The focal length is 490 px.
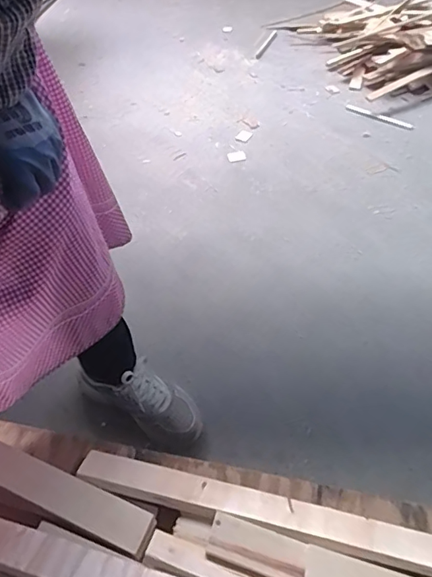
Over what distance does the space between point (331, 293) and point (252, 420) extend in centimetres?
35.0

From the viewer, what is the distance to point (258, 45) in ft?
6.20

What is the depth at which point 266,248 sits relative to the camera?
1.21 meters

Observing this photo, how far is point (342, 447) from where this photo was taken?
2.933ft

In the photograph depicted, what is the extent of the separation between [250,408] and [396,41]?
1409 mm

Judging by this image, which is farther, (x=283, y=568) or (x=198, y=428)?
(x=198, y=428)

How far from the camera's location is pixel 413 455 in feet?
2.93

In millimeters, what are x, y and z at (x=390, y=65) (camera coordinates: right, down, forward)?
(599, -771, 1669)

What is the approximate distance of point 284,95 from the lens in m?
1.65

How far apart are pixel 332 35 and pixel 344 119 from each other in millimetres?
484

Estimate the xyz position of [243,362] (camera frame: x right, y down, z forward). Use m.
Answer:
(0.055, 0.148, 1.006)

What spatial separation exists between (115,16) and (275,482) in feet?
6.17

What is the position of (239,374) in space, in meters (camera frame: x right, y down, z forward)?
(0.046, 0.170, 0.989)

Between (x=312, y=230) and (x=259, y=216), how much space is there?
147 millimetres

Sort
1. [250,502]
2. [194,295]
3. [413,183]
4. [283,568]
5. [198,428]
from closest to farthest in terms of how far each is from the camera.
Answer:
[283,568]
[250,502]
[198,428]
[194,295]
[413,183]

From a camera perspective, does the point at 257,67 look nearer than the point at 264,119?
No

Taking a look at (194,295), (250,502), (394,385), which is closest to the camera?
(250,502)

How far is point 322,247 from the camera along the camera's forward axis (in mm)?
1196

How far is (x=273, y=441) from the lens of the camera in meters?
0.90

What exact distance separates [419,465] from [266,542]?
1.265ft

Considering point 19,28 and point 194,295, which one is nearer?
point 19,28

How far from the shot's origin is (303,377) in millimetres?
983

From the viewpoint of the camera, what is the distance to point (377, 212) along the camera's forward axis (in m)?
1.30
